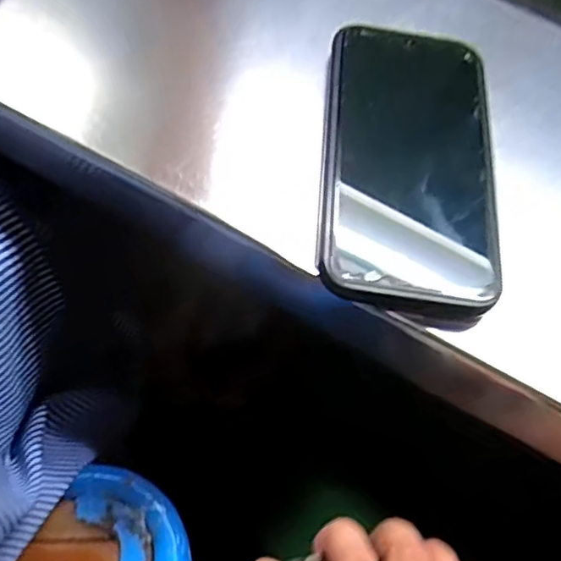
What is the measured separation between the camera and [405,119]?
314mm

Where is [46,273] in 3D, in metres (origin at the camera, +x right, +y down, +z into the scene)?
(-0.137, -0.003, 0.364)

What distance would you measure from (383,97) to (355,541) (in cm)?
20.7

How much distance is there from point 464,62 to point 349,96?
2.83 inches

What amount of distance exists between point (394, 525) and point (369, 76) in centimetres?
21.3

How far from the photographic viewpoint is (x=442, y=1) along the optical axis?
38.5 cm

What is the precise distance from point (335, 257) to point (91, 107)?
36.7cm

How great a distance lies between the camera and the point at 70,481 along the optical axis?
0.34m

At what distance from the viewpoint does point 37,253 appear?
35.1 centimetres

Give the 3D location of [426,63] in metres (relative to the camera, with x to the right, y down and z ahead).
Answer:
(0.074, -0.108, 0.334)

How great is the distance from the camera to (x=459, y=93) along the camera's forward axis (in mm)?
328

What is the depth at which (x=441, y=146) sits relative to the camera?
0.31 m

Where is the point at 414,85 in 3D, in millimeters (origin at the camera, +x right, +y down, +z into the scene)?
(66, -95, 326)

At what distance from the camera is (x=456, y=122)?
1.036 ft

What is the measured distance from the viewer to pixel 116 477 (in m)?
0.34

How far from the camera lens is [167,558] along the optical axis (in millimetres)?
326
